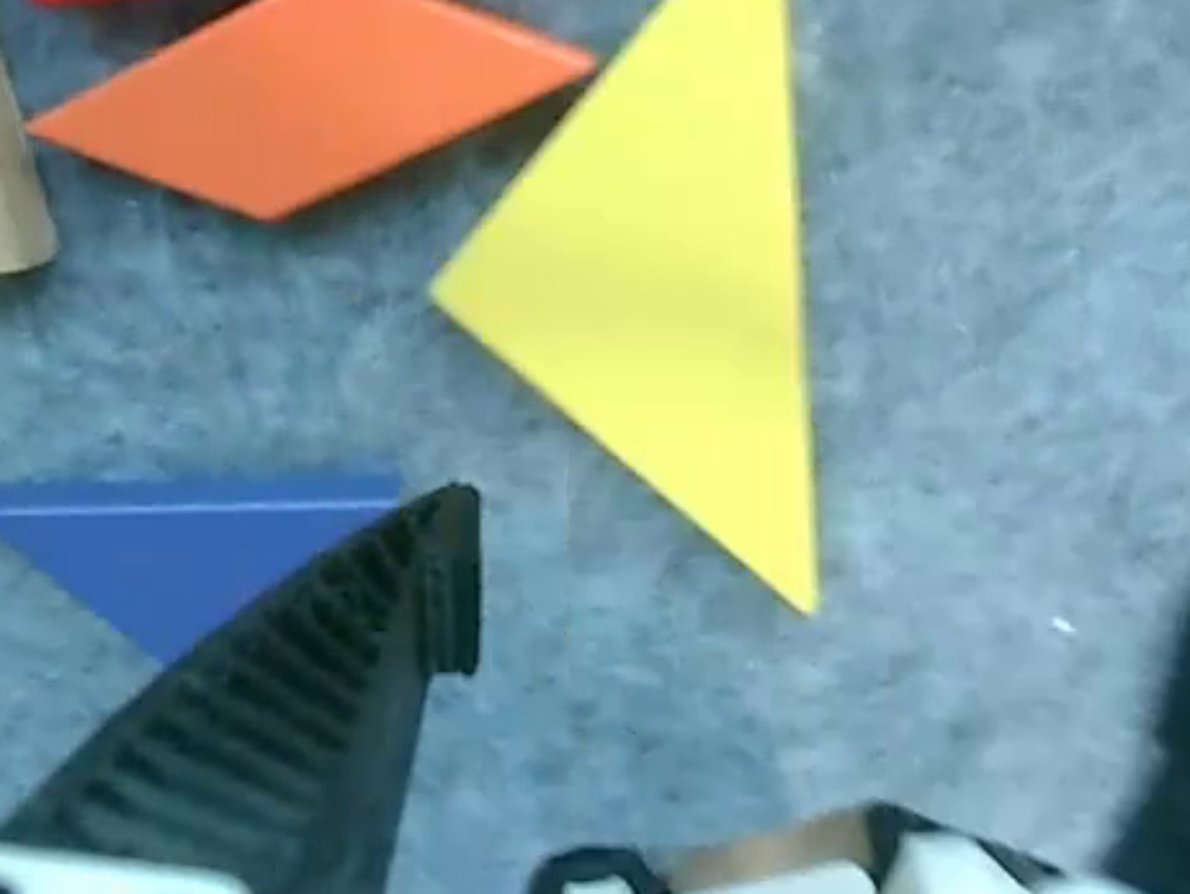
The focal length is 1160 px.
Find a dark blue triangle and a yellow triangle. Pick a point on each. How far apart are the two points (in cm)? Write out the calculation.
Dark blue triangle: pixel (166, 560), depth ~ 16.9 cm
Yellow triangle: pixel (629, 276), depth ~ 15.2 cm
Difference in the image plane ~ 7.8 cm
Depth difference = 16.9 - 15.2 = 1.7 cm
Total distance = sqrt(difference in the image plane**2 + depth difference**2) = sqrt(7.8**2 + 1.7**2) = 8.0 cm
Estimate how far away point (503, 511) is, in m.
0.173
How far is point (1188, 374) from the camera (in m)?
0.160
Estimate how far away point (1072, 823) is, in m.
0.181
